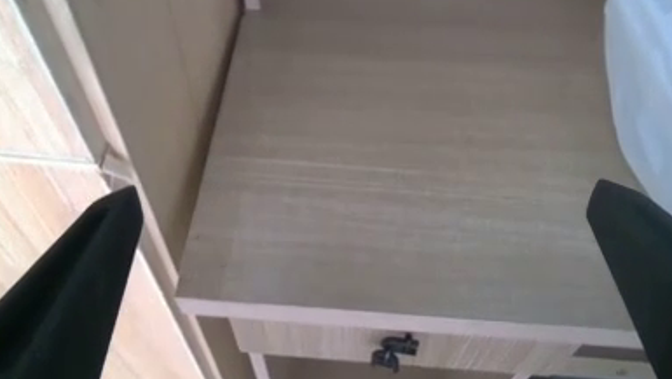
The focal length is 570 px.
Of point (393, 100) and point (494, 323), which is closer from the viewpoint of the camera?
point (494, 323)

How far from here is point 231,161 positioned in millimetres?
481

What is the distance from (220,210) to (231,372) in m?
0.367

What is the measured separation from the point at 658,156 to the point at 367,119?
22.8 centimetres

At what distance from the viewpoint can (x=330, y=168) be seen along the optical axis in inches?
18.97

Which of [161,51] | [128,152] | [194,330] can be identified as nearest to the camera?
[128,152]

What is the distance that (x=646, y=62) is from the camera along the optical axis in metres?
0.445

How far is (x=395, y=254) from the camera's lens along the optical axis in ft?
1.424

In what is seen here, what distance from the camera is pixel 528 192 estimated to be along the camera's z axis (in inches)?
18.73

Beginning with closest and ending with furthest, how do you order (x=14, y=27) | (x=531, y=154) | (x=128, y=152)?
1. (x=14, y=27)
2. (x=128, y=152)
3. (x=531, y=154)

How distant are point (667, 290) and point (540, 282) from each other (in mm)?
338

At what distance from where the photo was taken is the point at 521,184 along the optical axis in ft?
1.576

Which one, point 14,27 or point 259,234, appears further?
point 259,234

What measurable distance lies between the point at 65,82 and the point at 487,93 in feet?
1.235

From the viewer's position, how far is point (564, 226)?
0.457 meters

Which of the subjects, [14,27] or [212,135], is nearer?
[14,27]

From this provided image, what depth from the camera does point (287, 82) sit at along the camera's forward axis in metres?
0.541

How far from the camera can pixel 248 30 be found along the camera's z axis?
0.583m

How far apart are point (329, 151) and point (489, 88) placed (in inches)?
6.65

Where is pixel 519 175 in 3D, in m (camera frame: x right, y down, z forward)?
(0.152, -0.010, 0.487)

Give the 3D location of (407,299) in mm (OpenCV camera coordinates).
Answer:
(52, 79, 411)

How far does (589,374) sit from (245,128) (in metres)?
0.383

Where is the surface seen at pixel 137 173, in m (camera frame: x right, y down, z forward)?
(-0.128, -0.010, 0.370)
